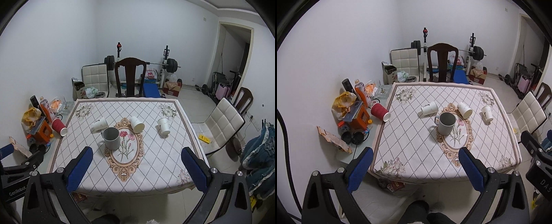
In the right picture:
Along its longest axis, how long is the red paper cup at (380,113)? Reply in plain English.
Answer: 13.0 cm.
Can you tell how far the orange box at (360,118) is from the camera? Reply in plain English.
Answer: Depth: 54.7 cm.
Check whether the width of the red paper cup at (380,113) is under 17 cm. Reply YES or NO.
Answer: YES
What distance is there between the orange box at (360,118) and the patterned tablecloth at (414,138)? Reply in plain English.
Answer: 32.6 cm
